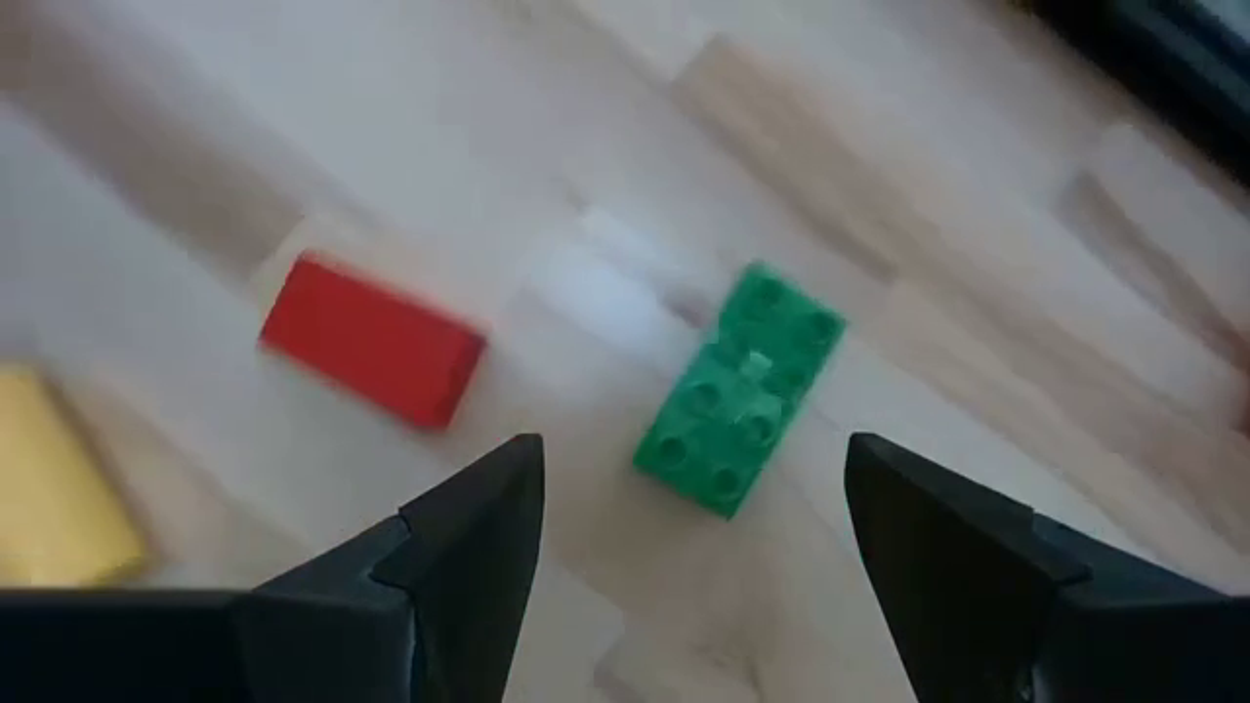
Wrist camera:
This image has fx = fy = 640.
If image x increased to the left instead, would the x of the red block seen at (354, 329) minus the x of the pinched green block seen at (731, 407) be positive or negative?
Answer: positive
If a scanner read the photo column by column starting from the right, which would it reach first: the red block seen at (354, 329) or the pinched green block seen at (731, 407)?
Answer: the pinched green block
